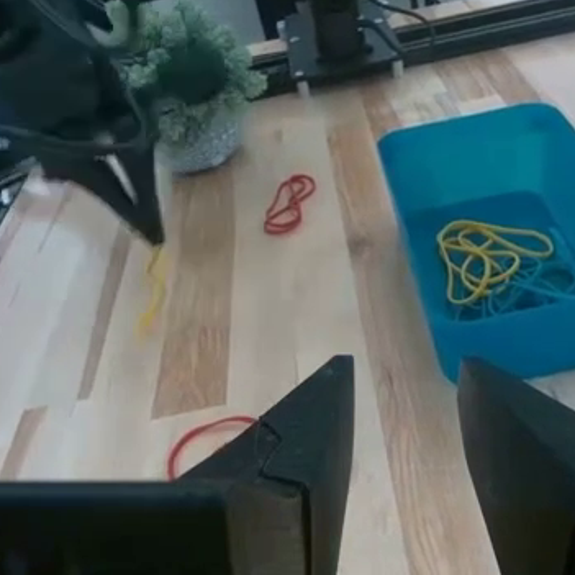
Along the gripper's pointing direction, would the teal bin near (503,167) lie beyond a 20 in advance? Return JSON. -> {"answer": false}
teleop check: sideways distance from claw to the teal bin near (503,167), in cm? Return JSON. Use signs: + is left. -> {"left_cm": -9.7}
